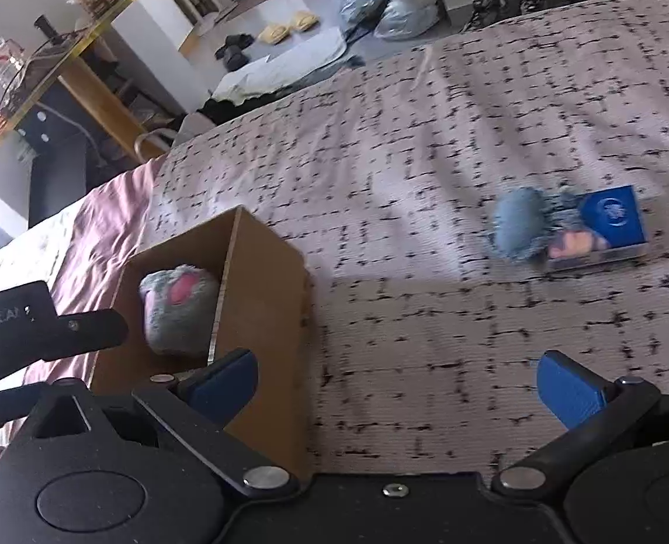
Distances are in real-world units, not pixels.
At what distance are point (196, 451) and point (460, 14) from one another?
148.2cm

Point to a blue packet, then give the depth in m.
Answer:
(612, 219), 0.237 m

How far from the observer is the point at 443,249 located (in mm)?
319

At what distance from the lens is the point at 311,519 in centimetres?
5.1

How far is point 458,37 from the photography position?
1.446 ft

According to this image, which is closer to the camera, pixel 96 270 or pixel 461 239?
pixel 461 239

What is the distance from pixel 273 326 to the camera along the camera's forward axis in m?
0.283

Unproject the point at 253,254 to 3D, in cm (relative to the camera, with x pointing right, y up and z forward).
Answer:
(-5.4, 1.1, 29.1)

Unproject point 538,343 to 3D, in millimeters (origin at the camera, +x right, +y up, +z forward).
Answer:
(123, -46, 243)

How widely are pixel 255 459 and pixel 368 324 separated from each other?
9.87 inches

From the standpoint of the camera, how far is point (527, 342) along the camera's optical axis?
248 mm

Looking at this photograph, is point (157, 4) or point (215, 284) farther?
point (157, 4)

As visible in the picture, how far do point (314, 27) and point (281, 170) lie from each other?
5.272ft

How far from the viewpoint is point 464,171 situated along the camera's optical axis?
0.349m

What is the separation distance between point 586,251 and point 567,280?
0.026 meters

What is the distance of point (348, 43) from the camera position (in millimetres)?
1484

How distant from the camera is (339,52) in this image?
1460mm

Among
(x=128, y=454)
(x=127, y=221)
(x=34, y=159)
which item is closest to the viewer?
(x=128, y=454)
